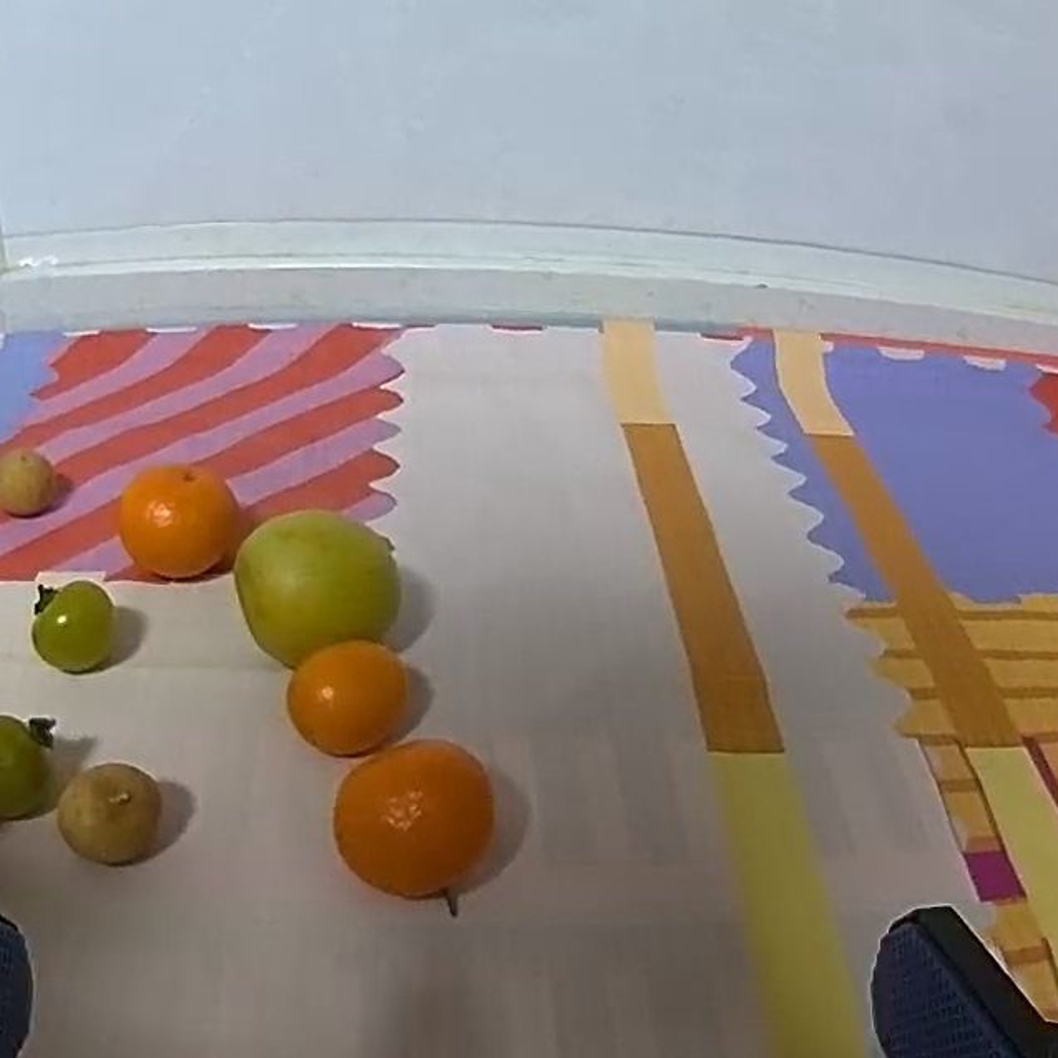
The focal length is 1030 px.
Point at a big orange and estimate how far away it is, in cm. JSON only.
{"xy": [175, 519], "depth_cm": 33.9}
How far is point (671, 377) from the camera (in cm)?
48.1
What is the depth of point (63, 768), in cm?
28.7
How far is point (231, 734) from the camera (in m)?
0.30
